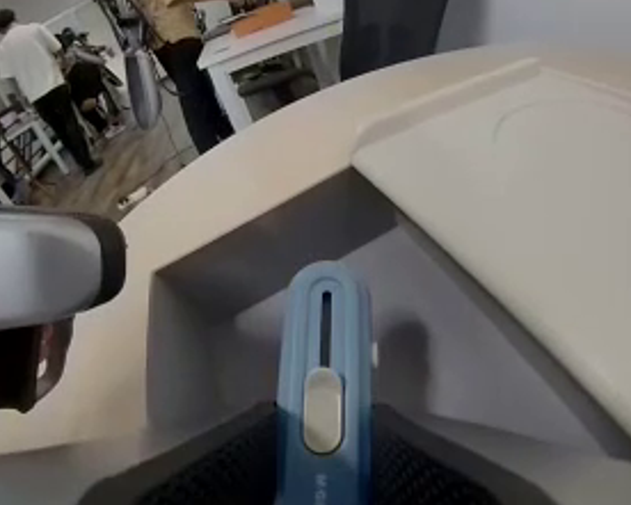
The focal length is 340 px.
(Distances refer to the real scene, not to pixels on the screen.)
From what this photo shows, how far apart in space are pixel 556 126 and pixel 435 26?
33.29 inches

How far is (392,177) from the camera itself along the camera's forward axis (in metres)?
0.145

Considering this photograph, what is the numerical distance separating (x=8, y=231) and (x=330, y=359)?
0.307ft

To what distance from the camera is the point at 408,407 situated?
0.142m

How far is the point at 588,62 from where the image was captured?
38.6 cm

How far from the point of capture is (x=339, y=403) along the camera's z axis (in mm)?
99

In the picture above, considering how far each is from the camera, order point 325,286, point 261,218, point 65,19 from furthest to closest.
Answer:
point 65,19 > point 261,218 > point 325,286

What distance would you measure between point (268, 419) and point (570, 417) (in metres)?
0.119

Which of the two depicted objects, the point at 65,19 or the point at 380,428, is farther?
the point at 65,19

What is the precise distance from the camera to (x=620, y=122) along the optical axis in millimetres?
124

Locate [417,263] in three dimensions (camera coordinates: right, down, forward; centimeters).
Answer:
(5.8, 0.7, 19.1)

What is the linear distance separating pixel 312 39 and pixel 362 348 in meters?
1.342

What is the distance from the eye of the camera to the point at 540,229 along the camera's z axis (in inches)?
4.07

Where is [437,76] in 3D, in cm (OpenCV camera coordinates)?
(17.6, -25.1, 43.5)

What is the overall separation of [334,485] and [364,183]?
14.0 centimetres

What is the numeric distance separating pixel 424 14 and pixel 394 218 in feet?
2.845

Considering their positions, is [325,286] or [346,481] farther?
[325,286]

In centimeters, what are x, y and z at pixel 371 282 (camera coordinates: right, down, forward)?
(3.2, 1.7, 19.3)

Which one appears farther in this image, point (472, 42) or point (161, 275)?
point (472, 42)

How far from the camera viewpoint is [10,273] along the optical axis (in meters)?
0.066

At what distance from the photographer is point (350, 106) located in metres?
0.433

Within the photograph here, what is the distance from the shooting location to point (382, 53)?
3.206ft

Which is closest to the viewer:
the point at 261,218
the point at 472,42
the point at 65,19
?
the point at 261,218
